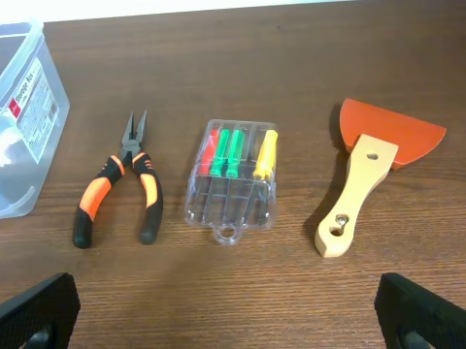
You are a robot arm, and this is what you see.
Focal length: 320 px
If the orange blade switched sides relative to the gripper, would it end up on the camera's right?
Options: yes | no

no

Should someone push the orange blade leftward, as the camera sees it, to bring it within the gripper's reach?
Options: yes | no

yes

